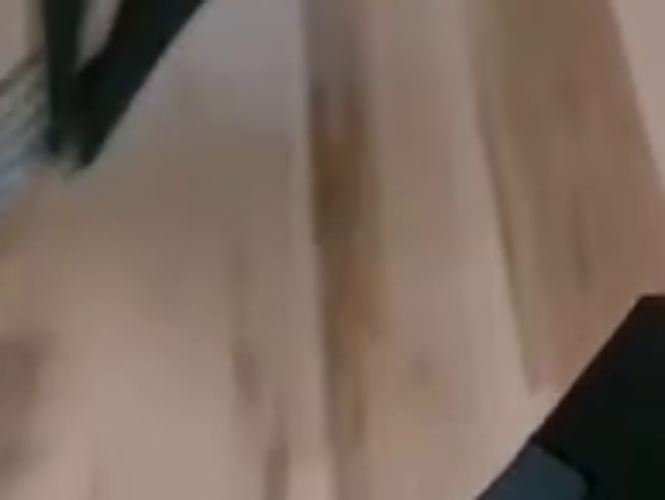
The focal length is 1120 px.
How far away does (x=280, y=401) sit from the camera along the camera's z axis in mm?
251

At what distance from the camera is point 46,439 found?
249mm

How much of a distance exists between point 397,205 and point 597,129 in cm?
5.8

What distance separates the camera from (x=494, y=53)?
302mm

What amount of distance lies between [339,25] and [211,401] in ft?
0.364

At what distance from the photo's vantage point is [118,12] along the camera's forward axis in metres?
0.242

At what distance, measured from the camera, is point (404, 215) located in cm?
27.5

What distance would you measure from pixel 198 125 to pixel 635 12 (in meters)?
0.126

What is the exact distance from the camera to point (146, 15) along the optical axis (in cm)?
23.9

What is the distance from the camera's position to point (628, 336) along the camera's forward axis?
9.2cm

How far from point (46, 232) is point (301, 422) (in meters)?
0.075

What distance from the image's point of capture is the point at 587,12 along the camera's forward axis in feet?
1.017

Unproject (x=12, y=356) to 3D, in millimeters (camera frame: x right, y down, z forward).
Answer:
(-65, 22, 259)

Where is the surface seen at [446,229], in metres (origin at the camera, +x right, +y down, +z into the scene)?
(0.028, -0.005, 0.273)

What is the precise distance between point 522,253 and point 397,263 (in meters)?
0.030

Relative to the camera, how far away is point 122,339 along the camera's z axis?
260mm

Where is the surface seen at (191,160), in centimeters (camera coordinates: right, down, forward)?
(-3.2, -2.2, 28.4)
